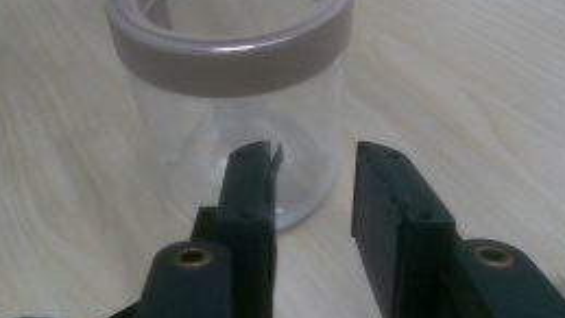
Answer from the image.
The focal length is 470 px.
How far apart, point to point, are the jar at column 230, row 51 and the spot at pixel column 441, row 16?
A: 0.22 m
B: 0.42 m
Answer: A
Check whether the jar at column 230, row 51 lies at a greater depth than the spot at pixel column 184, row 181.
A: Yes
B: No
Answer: B
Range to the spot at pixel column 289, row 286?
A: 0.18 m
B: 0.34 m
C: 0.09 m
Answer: A
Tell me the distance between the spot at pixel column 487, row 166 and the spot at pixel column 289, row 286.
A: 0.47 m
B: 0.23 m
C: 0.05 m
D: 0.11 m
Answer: D
